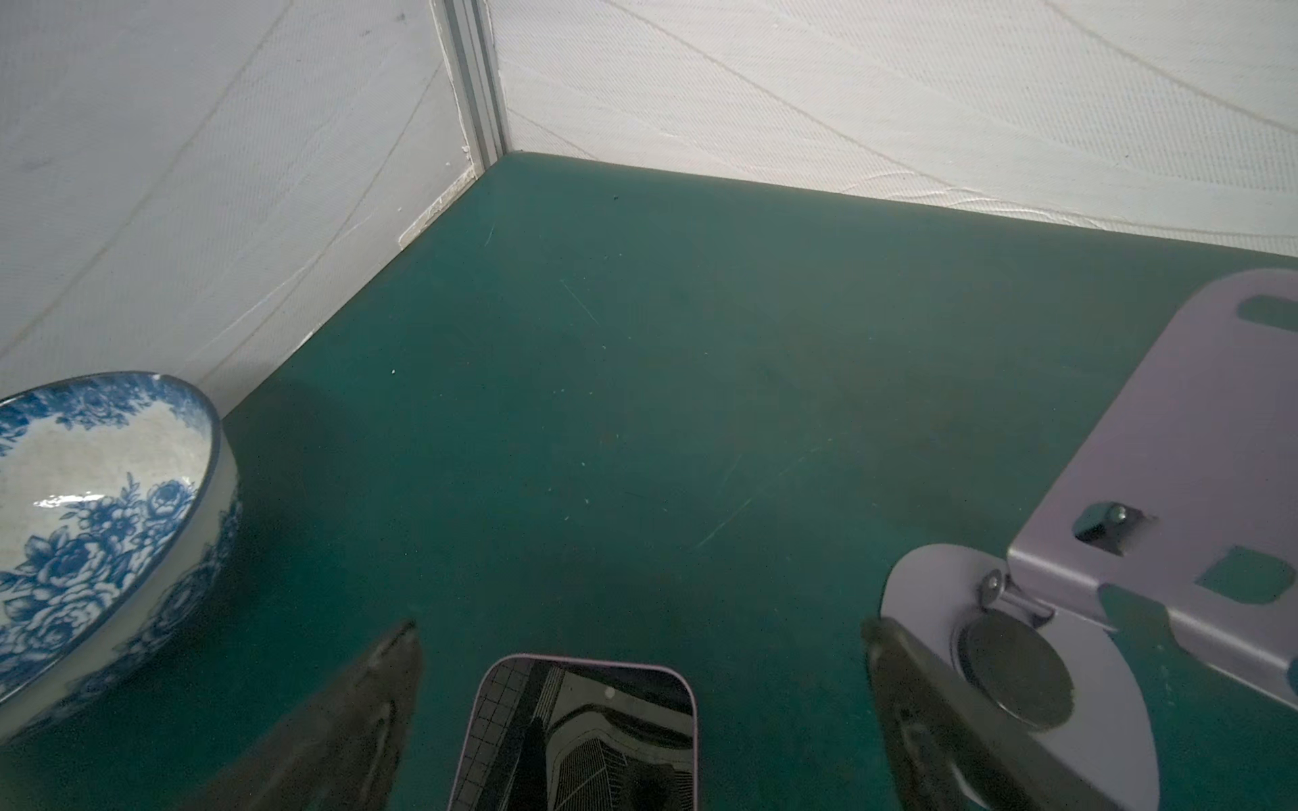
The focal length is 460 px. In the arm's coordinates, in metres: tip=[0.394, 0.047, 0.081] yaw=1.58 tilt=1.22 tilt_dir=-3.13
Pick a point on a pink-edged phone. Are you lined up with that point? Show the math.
Pink-edged phone: at (583, 731)
Going straight down, the gripper lands at: (642, 717)
Error right in the picture: about -0.019 m
Error up in the picture: about -0.003 m
Picture right, in the arm's axes = (cos(yaw), sin(yaw)) = (cos(1.58), sin(1.58)) = (-0.009, 1.000)
Picture up, in the arm's axes = (-sin(yaw), cos(yaw)) = (-1.000, -0.009)
Move = error right * picture right + error up * picture up = -0.019 * (-0.009, 1.000) + (-0.003) * (-1.000, -0.009) = (0.003, -0.019) m
Target = tip + move = (0.394, 0.047) + (0.003, -0.019) = (0.397, 0.028) m
Distance to move = sqrt(0.003^2 + (-0.019)^2) = 0.019 m
Lined up (within 0.02 m)? 0.019 < 0.02, so yes
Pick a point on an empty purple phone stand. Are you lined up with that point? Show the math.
Empty purple phone stand: at (1157, 491)
Going straight down, the gripper lands at: (642, 717)
Error right in the picture: about 0.123 m
Error up in the picture: about 0.030 m
Picture right, in the arm's axes = (cos(yaw), sin(yaw)) = (cos(1.58), sin(1.58)) = (-0.009, 1.000)
Picture up, in the arm's axes = (-sin(yaw), cos(yaw)) = (-1.000, -0.009)
Move = error right * picture right + error up * picture up = 0.123 * (-0.009, 1.000) + 0.030 * (-1.000, -0.009) = (-0.031, 0.123) m
Target = tip + move = (0.394, 0.047) + (-0.031, 0.123) = (0.363, 0.170) m
Distance to move = sqrt((-0.031)^2 + 0.123^2) = 0.127 m
Lined up (within 0.02 m)? 0.127 >= 0.02, so no
